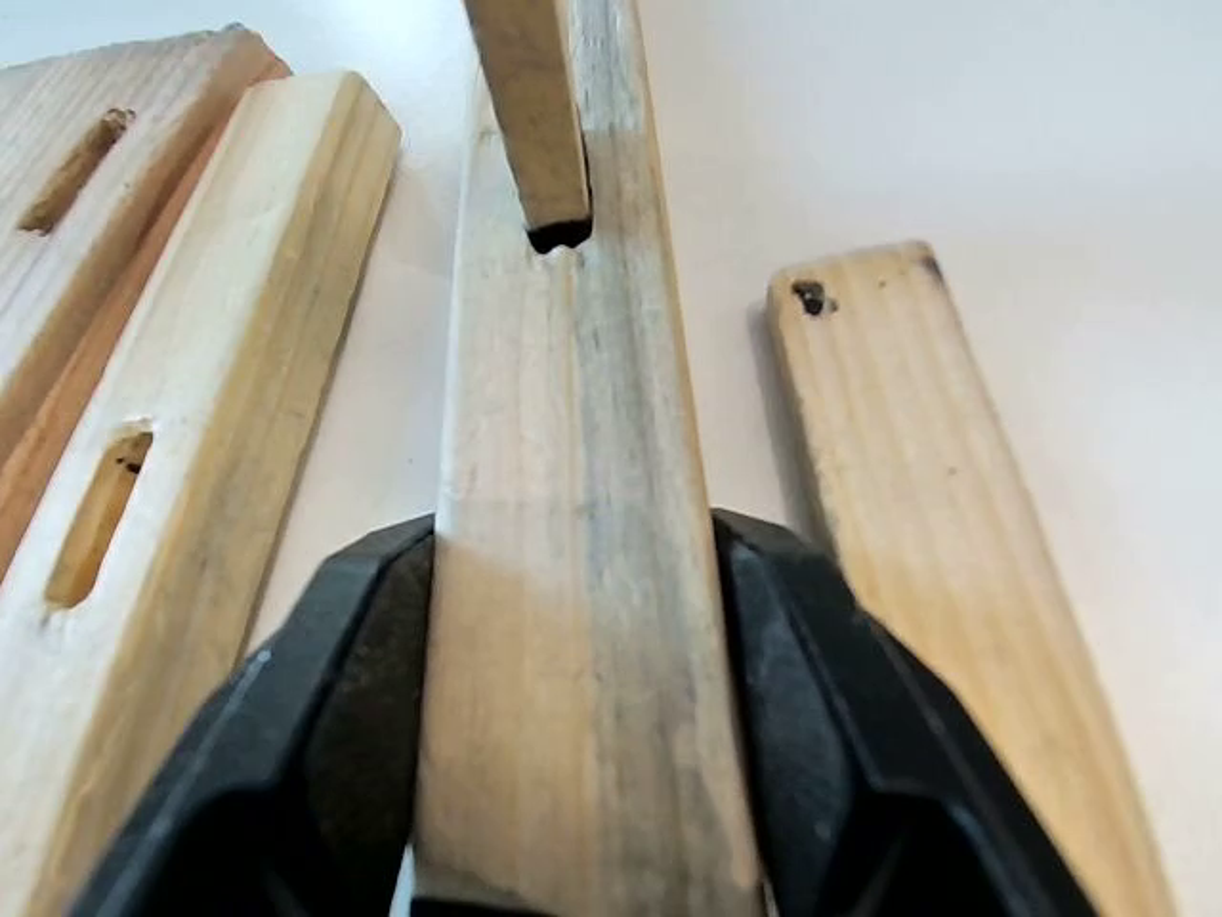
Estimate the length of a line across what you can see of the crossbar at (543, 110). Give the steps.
Actual span ≈ 1.2 cm
Opposite edges: (497, 116), (578, 106)
Span in pixels = √((578 - 497)² + (116 - 106)²) = 82 px
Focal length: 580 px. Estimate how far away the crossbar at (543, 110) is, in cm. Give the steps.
Distance from the camera = focal length × actual span / span in pixels = 580 × 1.2 / 82 = 8.5 cm
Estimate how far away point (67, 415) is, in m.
0.116
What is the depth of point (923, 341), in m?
0.102
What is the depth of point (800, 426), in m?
0.102
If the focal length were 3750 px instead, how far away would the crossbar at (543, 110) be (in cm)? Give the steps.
Distance from the camera = focal length × actual span / span in pixels = 3750 × 1.2 / 82 = 54.9 cm
